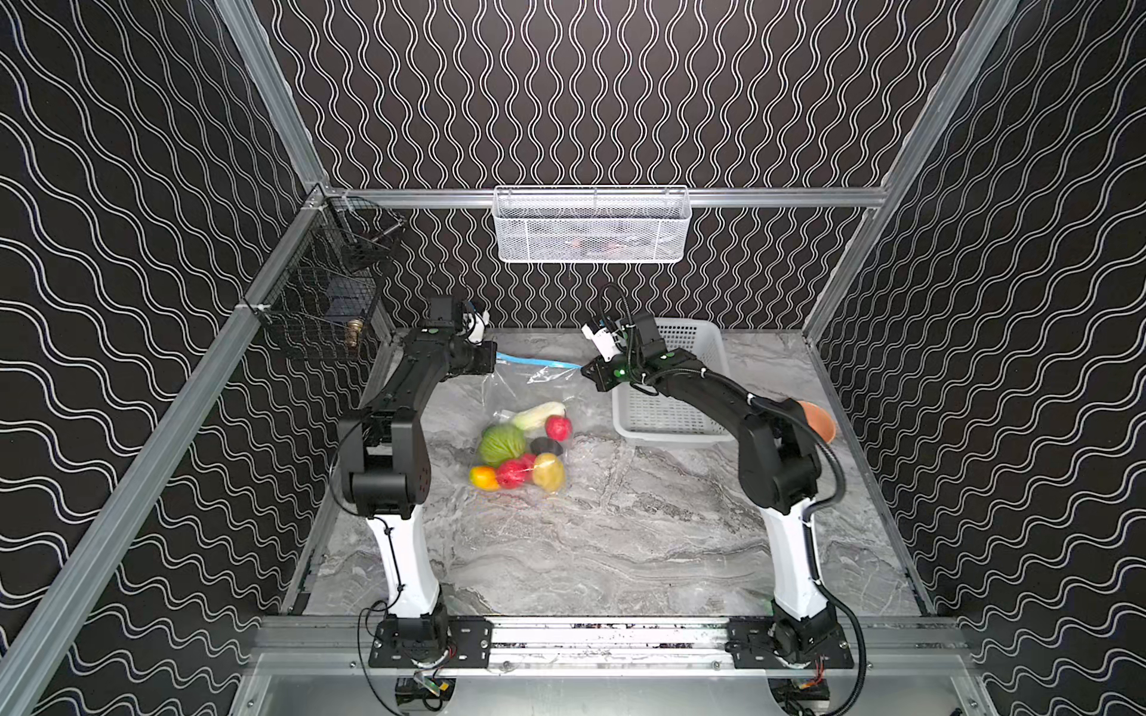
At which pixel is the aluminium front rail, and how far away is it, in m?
(912, 647), 0.772 m
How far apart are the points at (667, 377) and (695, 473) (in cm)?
33.3
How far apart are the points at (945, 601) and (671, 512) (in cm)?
50.4
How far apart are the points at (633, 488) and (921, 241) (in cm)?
75.7
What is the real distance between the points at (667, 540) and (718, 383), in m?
0.38
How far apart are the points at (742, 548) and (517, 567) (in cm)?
43.7
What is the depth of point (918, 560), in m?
0.89
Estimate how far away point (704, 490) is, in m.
0.94
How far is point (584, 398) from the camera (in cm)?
108.6
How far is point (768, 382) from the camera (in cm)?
112.2
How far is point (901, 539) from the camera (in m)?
0.92
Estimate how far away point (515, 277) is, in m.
1.15
